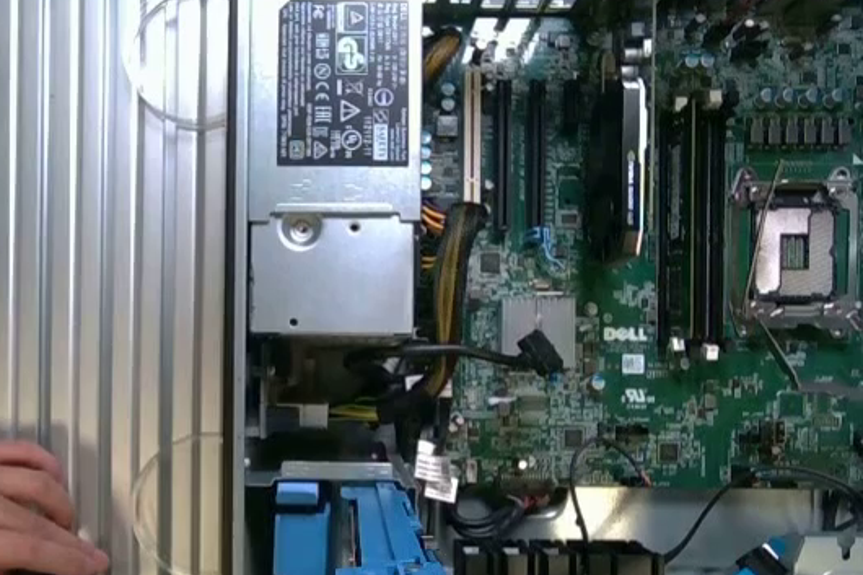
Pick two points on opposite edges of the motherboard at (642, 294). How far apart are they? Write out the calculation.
Physical size ≈ 25.0 cm
Endpoints: (642, 12), (642, 461)
Size in pixels = 461 - 12 = 449 px
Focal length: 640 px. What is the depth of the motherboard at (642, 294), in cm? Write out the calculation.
Distance from the camera = focal length * physical size / size in pixels = 640 * 25.0 / 449 = 35.6 cm
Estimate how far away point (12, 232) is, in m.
0.424
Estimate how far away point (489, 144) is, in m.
0.388
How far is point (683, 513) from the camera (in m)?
0.404
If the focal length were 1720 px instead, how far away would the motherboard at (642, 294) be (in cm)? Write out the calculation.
Distance from the camera = focal length * physical size / size in pixels = 1720 * 25.0 / 449 = 95.8 cm
